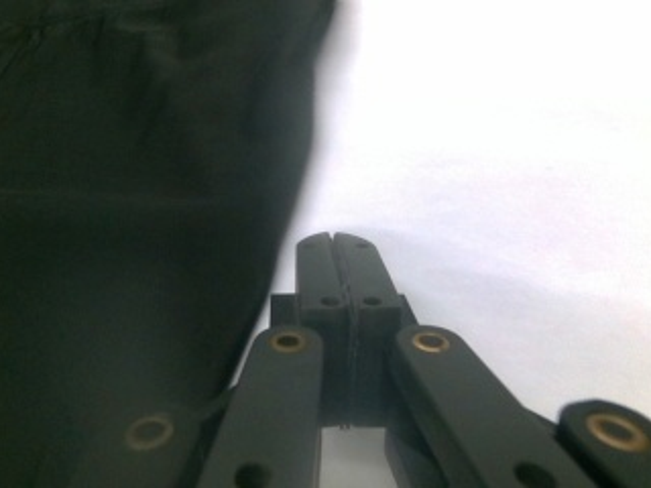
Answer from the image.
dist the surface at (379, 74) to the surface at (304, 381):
11.7 cm
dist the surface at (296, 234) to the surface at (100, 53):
13.5 cm
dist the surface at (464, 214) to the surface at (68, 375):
10.8 cm
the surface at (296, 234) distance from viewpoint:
11.0 cm
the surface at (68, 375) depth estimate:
10.2 cm
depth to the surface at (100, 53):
17.8 cm
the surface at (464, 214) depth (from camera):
12.1 cm
